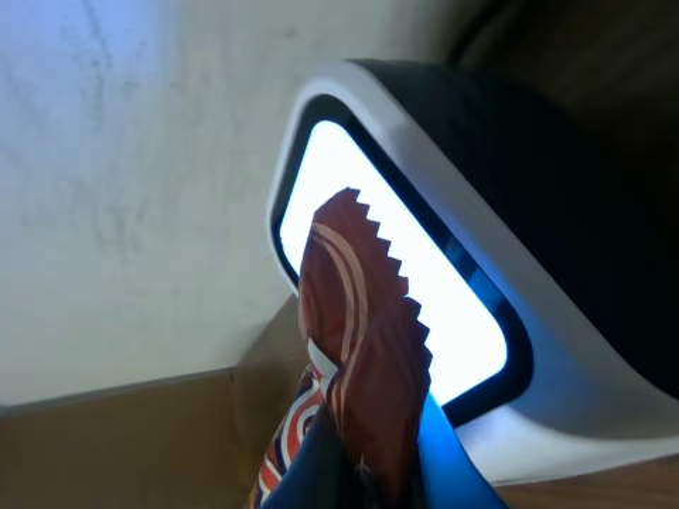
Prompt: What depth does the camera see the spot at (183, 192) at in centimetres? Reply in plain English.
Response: The depth of the spot at (183, 192) is 25.3 cm.

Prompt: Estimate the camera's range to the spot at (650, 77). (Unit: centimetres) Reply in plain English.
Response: Along the camera's viewing axis, the spot at (650, 77) is 11.9 cm out.

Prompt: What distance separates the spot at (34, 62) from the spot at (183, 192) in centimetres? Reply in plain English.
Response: The estimated distance from the spot at (183, 192) to the spot at (34, 62) is 10.2 cm.

